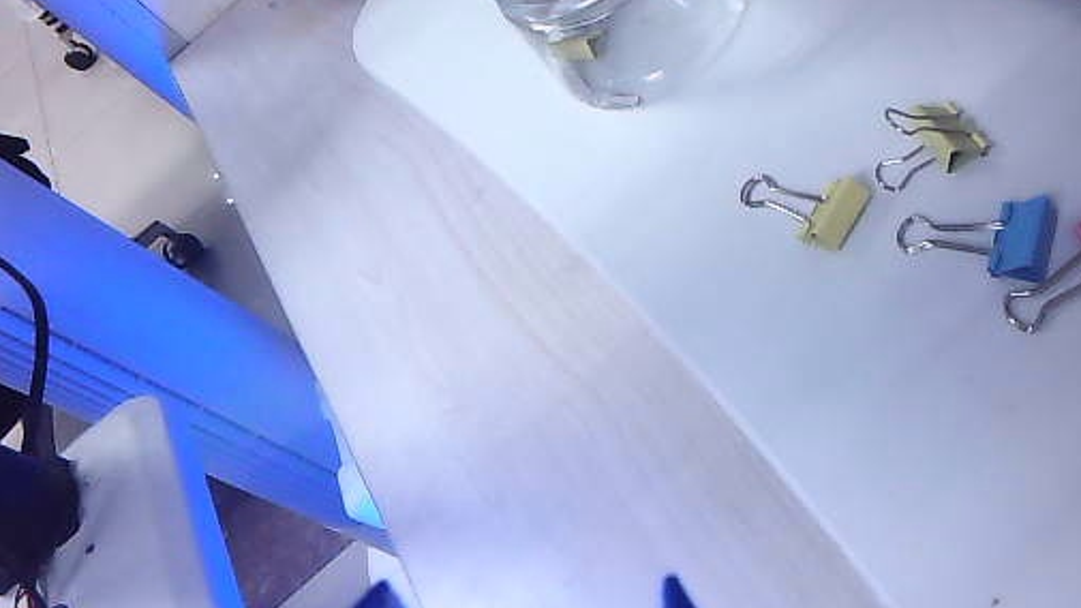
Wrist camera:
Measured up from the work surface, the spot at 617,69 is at 0.019 meters.
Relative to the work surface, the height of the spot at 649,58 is 0.016 meters.
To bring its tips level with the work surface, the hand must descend 0.211 meters.
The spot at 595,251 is 0.000 meters above the work surface.
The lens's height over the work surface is 0.296 meters.
